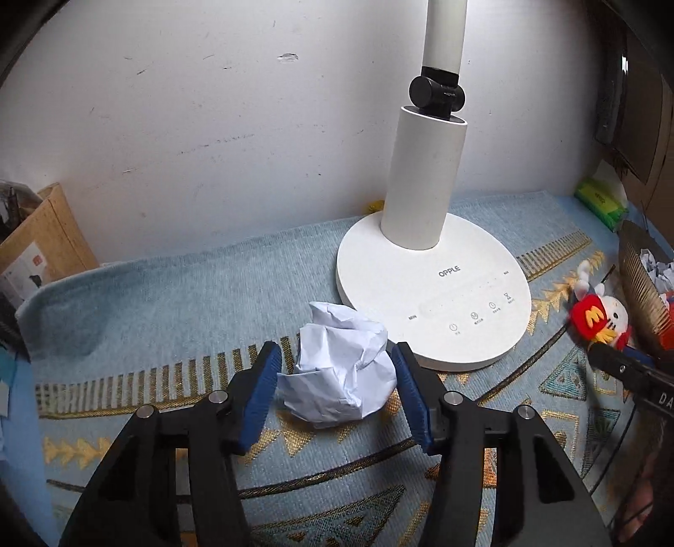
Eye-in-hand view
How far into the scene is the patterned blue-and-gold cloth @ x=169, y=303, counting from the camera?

Depth: 16.8 cm.

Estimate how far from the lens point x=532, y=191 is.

Point x=532, y=191 sits about 30.8 cm away.

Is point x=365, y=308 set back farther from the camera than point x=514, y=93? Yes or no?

No

